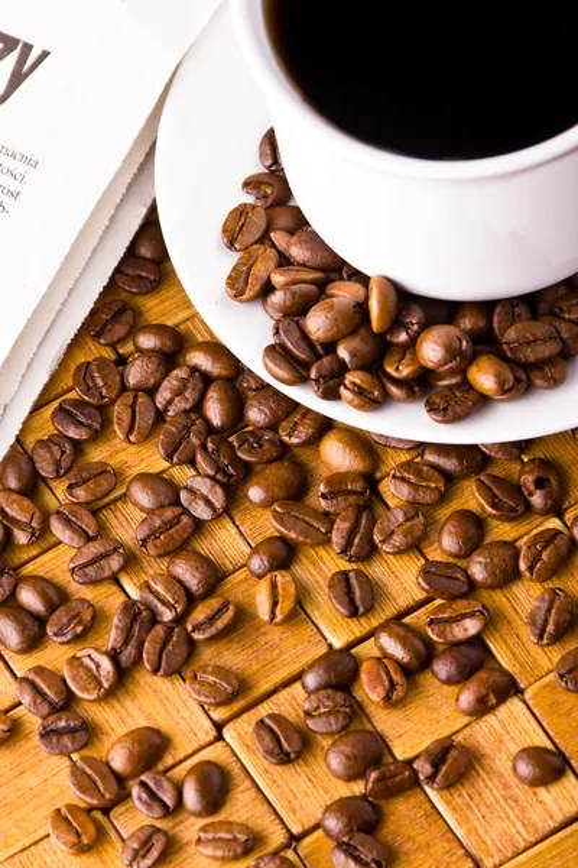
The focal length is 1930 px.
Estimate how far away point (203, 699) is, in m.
0.316
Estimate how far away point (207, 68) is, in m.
0.331
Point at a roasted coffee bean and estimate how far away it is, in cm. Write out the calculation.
Position in the image: (129, 632)
Endpoints: (120, 669), (137, 601)
Apparent size = sqrt((137 - 120)^2 + (669 - 601)^2) = 70 px
Physical size: about 1.2 cm
Distance from the camera = focal length * physical size / apparent size = 1930 * 1.2 / 70 = 33.1 cm
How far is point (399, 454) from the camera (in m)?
0.334
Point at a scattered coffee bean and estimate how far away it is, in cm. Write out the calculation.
Position in the image: (136, 751)
Endpoints: (110, 767), (165, 735)
Apparent size = sqrt((165 - 110)^2 + (767 - 735)^2) = 64 px
Physical size: about 1.0 cm
Distance from the camera = focal length * physical size / apparent size = 1930 * 1.0 / 64 = 30.2 cm
